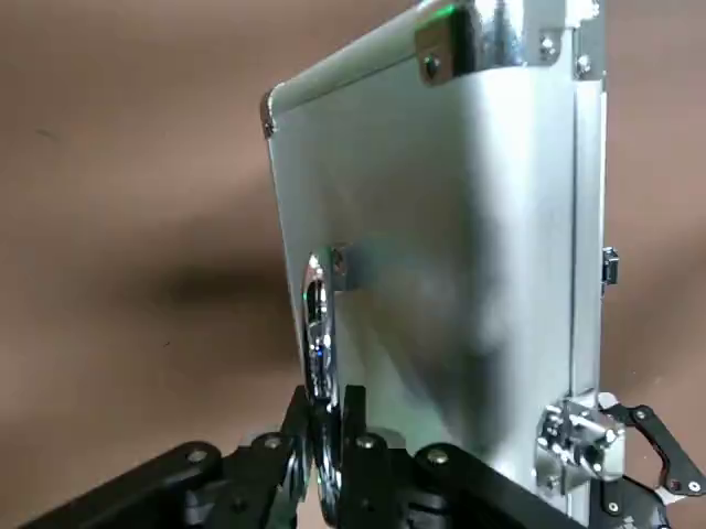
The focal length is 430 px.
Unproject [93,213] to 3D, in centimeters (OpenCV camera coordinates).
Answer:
(-22.6, -5.0, 36.7)

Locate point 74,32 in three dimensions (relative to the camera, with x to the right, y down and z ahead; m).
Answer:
(-0.220, -0.187, 0.333)

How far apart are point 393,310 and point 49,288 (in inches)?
14.74

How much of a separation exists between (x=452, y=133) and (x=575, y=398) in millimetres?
86

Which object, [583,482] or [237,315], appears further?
[237,315]

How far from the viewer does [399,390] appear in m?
0.152

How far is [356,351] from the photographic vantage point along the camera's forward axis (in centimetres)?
17.1

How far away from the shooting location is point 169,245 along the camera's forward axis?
0.375 metres

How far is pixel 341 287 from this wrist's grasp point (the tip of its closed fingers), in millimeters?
45

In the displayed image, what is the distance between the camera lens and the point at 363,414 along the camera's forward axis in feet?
0.419

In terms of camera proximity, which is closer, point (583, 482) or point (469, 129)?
point (469, 129)

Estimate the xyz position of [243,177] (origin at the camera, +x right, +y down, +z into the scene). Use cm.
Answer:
(-9.5, -7.9, 36.2)

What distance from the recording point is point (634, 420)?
0.300 metres

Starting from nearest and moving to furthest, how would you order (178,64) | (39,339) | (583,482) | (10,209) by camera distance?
(583,482) < (178,64) < (10,209) < (39,339)

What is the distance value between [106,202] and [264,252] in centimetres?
14.1

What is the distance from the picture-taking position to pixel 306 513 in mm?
451

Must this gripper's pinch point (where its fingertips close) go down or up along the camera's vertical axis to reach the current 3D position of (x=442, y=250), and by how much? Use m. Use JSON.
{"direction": "up", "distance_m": 0.056}

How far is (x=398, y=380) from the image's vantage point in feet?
0.497

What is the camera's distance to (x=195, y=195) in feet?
1.198

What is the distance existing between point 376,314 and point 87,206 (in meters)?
0.327

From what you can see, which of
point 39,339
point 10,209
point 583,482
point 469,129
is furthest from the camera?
point 39,339

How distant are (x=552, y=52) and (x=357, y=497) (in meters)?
0.104

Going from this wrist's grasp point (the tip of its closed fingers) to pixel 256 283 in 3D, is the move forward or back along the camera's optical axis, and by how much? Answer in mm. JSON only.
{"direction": "forward", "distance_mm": 230}

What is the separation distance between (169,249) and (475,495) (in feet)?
1.150

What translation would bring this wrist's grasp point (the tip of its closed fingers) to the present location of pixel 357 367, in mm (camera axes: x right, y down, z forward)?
(9, -11, 18)

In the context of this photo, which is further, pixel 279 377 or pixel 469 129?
pixel 279 377

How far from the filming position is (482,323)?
0.362 feet
